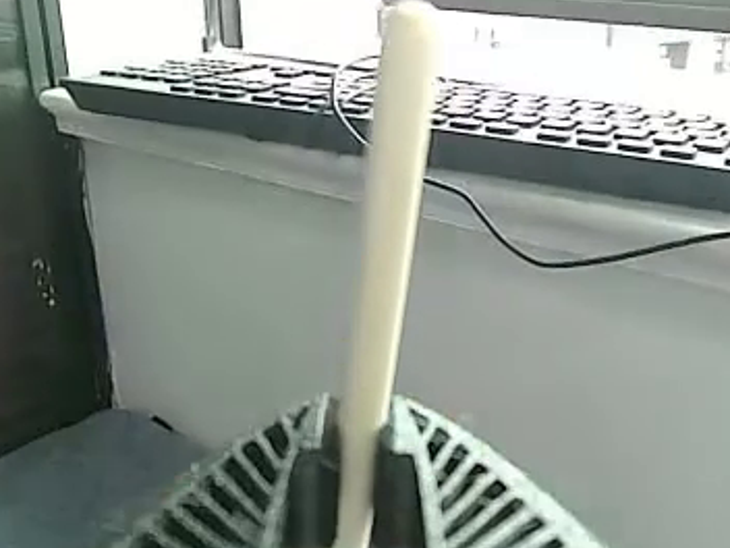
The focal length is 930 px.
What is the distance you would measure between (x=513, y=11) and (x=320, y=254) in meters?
0.381

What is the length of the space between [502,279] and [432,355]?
7.8 cm

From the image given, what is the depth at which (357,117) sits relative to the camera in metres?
0.476

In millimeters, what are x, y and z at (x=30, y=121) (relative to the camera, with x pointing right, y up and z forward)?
(-246, 113, 701)

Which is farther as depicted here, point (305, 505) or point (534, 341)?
point (534, 341)

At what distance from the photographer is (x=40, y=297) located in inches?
29.63

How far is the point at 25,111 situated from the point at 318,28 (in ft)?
0.962

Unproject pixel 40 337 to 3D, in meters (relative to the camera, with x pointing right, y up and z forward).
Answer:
(-0.257, -0.050, 0.761)

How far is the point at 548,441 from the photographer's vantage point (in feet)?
1.702

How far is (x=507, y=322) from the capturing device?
510mm

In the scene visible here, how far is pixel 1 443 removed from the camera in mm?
757

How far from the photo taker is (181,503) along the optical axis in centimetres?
10.5

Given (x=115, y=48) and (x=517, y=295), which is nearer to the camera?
(x=517, y=295)

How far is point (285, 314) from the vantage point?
2.067ft

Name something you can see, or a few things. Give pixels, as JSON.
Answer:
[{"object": "single chopstick", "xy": [386, 221]}]

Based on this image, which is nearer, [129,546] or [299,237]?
[129,546]

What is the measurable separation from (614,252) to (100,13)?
46.3 centimetres

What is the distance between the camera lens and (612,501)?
504 millimetres
